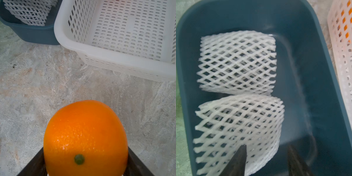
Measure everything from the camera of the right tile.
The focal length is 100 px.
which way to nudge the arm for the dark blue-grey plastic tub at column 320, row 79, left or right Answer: Right
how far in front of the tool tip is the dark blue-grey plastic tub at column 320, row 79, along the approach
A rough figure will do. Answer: 5 centimeters
